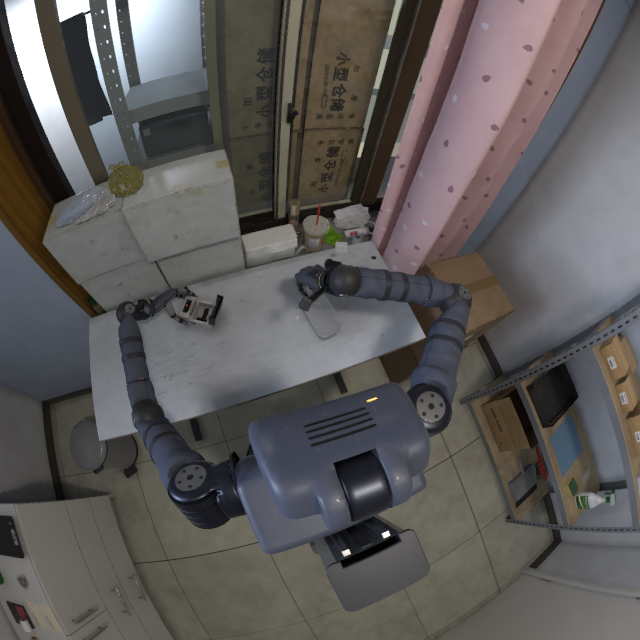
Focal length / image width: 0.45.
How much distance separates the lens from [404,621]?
98.3 cm

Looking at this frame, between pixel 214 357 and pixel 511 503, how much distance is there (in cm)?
195.1

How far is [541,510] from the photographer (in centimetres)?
134.1

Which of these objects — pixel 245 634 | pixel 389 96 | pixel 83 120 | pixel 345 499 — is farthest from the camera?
pixel 245 634

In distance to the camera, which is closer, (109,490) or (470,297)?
(470,297)

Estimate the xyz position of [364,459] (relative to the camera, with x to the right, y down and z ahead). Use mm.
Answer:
(39, 123, 229)

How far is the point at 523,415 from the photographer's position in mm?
1497

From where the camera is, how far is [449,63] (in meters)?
0.490

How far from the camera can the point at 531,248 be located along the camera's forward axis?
127.5 cm

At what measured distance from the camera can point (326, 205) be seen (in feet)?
3.821

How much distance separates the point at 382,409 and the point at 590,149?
1.533 meters

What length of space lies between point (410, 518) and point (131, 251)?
1.841 meters

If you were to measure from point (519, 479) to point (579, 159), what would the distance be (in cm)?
190.2

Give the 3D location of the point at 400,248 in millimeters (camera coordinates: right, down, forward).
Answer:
(289, -256, 977)

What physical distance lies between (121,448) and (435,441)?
5.857ft

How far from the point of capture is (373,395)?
0.955 feet

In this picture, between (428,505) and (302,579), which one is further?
(428,505)

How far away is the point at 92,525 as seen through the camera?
813 millimetres

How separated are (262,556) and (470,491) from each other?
130.3 cm

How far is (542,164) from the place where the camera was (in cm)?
100.8

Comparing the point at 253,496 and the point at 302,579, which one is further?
the point at 302,579

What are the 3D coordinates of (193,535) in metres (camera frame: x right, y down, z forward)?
(-0.690, 1.175, 1.142)

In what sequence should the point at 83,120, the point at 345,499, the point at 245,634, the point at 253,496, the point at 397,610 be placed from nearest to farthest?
the point at 345,499 < the point at 253,496 < the point at 83,120 < the point at 245,634 < the point at 397,610
